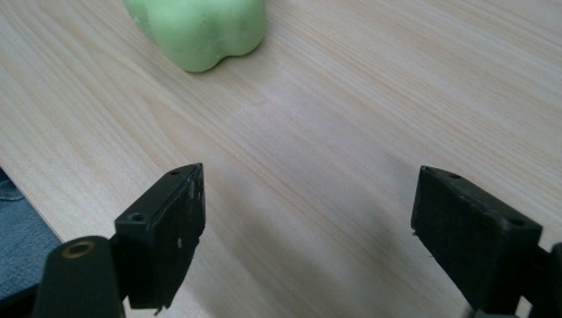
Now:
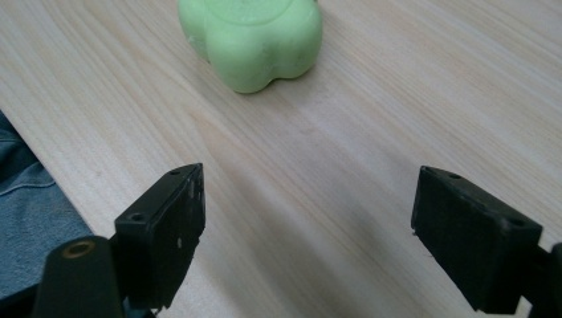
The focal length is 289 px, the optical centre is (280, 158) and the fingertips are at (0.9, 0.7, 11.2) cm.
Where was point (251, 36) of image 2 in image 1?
[189, 5]
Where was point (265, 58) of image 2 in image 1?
[207, 30]
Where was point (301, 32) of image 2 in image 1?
[239, 1]
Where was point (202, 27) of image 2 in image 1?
[143, 4]
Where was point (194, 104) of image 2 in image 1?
[147, 87]
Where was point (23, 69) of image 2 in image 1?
out of view
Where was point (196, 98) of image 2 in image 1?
[150, 82]
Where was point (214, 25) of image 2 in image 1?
[153, 0]
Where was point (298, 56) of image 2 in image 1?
[241, 27]
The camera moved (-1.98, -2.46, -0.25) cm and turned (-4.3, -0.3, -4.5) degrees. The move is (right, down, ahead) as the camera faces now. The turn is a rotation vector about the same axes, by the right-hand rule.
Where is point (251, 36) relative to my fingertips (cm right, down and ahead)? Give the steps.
Match in image 1: (189, 5)
Lens distortion: small
With the camera's turn undone = (189, 5) rotated by (4.3, 0.3, 4.5) degrees = (200, -31)
Shift in y = -31 - 36 = -67 px
Pixels from centre = -31 - 158 = -189 px
Depth = (focal length * move down - pixels from centre * move ahead) / shift = (289 * (-2.46) - (-189) * (-0.25)) / (-67) = (-710.94 - 47.25) / (-67) = -758.19 / (-67) = 11.3 cm
Right of the camera = (x - centre x) * depth / focal length = (251 - 280) * 11.3 / 289 = -1.1 cm
Down from the camera = (y - centre y) * depth / focal length = (36 - 158) * 11.3 / 289 = -4.8 cm
From the fingertips = (right, down, depth) - fingertips = (-1.1, -4.8, 11.3) - (0.9, 0.7, 11.2) = (-2.0, -5.5, 0.1) cm
Between the fingers? no
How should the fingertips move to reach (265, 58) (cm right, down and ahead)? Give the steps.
Match in image 1: (207, 30)
Lens distortion: small
With the camera's turn undone = (207, 30) rotated by (4.3, 0.3, 4.5) degrees = (217, -2)
Shift in y = -2 - 58 = -60 px
Pixels from centre = -2 - 158 = -160 px
Depth = (focal length * move down - pixels from centre * move ahead) / shift = (289 * (-2.46) - (-160) * (-0.25)) / (-60) = (-710.94 - 40) / (-60) = -750.94 / (-60) = 12.5 cm
Right of the camera = (x - centre x) * depth / focal length = (265 - 280) * 12.5 / 289 = -0.6 cm
Down from the camera = (y - centre y) * depth / focal length = (58 - 158) * 12.5 / 289 = -4.3 cm
From the fingertips = (right, down, depth) - fingertips = (-0.6, -4.3, 12.5) - (0.9, 0.7, 11.2) = (-1.5, -5.0, 1.3) cm
Between the fingers? no
